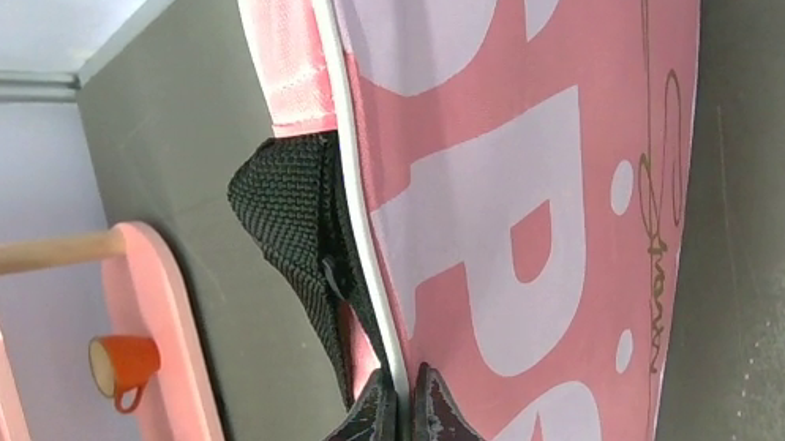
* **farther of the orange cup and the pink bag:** orange cup
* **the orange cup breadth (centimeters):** 5.8
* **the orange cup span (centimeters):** 8.4
